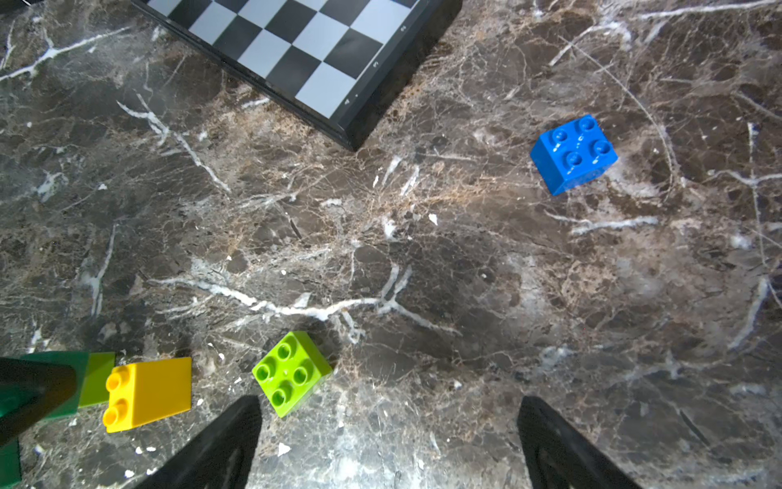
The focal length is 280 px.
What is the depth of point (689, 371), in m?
0.144
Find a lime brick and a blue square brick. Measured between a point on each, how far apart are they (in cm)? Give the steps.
Lime brick: pixel (291, 369), depth ≈ 15.9 cm
Blue square brick: pixel (574, 153), depth ≈ 16.0 cm
Offset across the image ≈ 20.1 cm
Depth offset = 16.0 − 15.9 = 0.1 cm
Straight-line distance = √(offset across the image² + depth offset²) = √(20.1² + 0.1²) = 20.1 cm
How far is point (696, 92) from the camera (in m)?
0.178
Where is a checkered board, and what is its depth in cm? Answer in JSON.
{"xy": [310, 48], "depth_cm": 20.2}
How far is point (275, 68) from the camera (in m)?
0.203
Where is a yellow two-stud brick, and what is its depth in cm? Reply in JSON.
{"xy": [148, 388], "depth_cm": 15.9}
